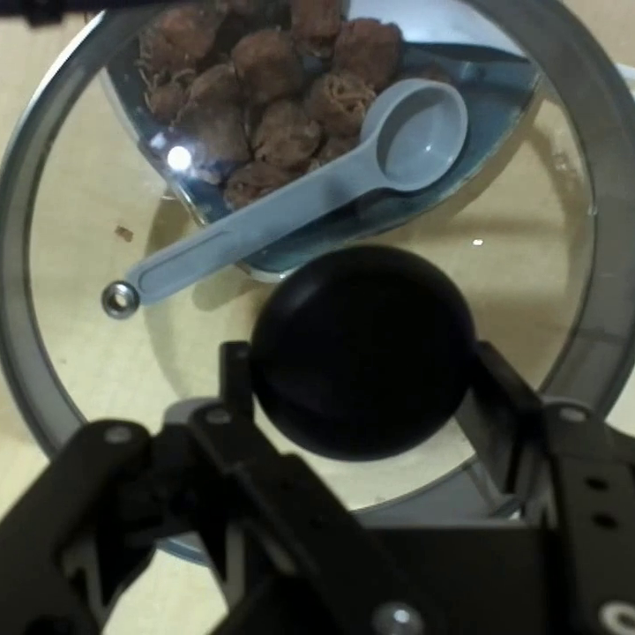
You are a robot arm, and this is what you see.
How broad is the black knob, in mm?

Approx. 53mm.

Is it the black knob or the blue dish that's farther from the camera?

The blue dish.

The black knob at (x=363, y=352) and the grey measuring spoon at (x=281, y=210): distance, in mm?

Approx. 126mm.

